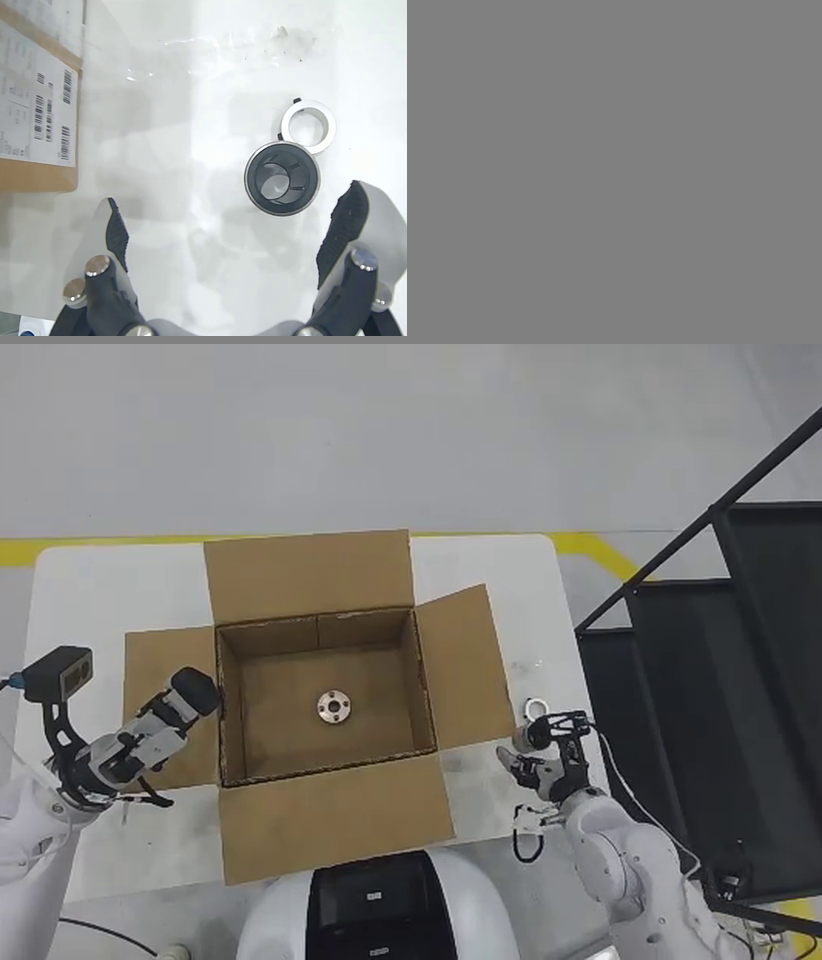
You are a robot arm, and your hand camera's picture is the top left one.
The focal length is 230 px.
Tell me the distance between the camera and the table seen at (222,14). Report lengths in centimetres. 24.2 cm.
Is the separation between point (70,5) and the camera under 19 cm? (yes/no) No.
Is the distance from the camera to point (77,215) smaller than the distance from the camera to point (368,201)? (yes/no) No.
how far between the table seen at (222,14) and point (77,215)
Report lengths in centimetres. 25.9 cm.
